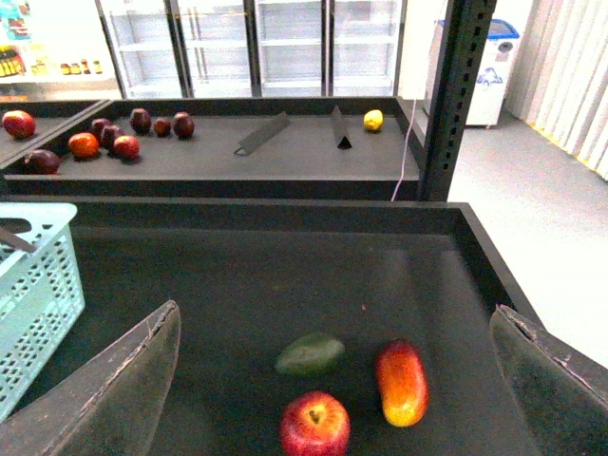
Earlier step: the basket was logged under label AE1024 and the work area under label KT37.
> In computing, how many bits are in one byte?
Eight bits
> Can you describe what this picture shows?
A gripper's two fingers reach over a dark surface with a few fruit- or vegetable-like items on it, with a pale green basket at the left and more items on another dark surface behind.
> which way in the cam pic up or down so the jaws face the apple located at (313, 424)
Down
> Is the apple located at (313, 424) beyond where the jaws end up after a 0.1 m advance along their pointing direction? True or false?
True
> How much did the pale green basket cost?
I can't tell what the basket cost from a photo.
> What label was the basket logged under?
The basket was logged under label AE1024.
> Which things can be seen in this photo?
There are two gripper fingers, a red round fruit, an orange-red oval item, a dark green oval item, a pale green basket, more fruit-like items on a dark surface behind, and a white container in the background.
